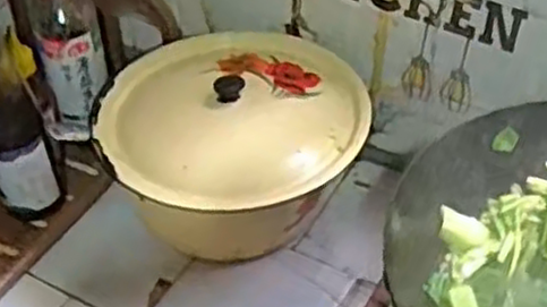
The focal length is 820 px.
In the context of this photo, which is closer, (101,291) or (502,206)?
(502,206)

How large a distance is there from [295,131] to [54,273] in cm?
26.8

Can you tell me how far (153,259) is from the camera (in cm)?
79.7

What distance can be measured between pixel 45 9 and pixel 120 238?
239mm

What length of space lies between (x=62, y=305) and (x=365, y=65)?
38.0 centimetres

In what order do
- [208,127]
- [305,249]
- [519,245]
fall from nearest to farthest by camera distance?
[519,245] → [208,127] → [305,249]

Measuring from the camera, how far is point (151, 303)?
769 mm

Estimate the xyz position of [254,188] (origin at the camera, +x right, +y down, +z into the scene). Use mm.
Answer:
(-17, 30, 706)

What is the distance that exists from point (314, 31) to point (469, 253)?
1.136ft

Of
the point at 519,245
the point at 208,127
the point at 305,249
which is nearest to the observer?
the point at 519,245

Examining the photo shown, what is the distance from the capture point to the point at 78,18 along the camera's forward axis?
80.6cm

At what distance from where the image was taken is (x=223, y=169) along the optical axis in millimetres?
710

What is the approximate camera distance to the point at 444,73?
2.612 ft

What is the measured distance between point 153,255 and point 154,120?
0.461ft

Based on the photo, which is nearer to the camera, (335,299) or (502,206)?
(502,206)

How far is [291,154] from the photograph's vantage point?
72.5 cm

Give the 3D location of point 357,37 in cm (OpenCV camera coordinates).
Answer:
(8.4, -11.6, 82.5)

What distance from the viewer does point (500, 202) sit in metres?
0.61

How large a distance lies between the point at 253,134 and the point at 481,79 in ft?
0.75

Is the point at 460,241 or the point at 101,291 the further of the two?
the point at 101,291

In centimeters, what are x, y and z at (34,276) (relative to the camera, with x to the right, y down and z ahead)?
(-22.6, 11.7, 77.3)

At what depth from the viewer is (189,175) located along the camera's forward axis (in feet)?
2.32

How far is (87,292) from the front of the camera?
77.1cm
